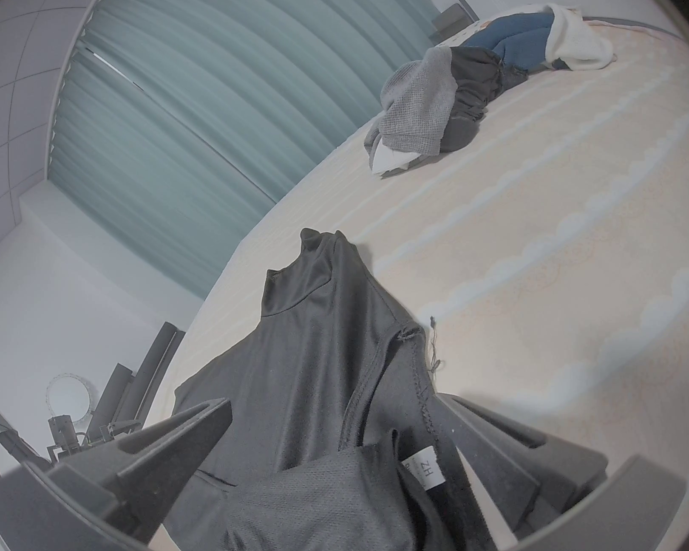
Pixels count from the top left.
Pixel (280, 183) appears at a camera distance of 1.5 meters.
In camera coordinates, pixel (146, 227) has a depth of 1.6 meters.
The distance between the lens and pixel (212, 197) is 1.5 meters.
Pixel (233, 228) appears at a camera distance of 1.7 meters.
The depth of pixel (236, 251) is 1.3 meters.
